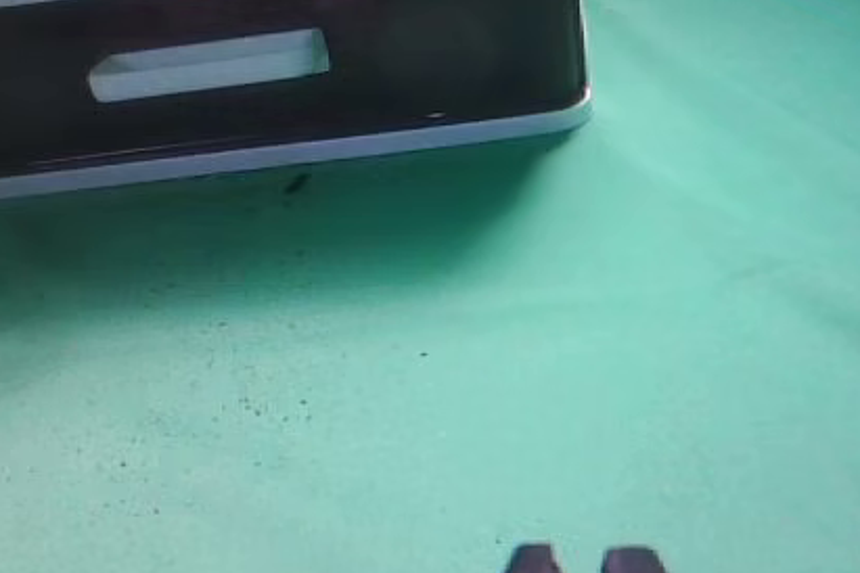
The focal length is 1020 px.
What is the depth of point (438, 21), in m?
0.460
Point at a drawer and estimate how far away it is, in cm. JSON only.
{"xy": [457, 47], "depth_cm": 46.8}
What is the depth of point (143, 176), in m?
0.494
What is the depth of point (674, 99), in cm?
50.3
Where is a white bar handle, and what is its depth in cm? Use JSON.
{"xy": [283, 55], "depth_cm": 43.8}
